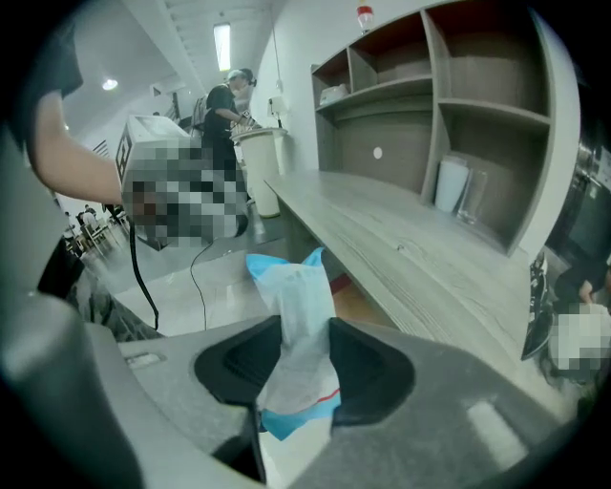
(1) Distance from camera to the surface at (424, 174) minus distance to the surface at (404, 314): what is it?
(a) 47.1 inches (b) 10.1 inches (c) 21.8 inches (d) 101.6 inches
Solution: b
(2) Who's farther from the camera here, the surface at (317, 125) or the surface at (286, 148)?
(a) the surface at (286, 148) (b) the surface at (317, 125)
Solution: a
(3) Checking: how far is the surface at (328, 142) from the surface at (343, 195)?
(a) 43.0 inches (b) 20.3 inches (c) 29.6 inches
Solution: b
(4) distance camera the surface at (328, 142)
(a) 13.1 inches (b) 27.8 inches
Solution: b
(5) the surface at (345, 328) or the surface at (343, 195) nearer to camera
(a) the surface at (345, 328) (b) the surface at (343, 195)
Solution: a
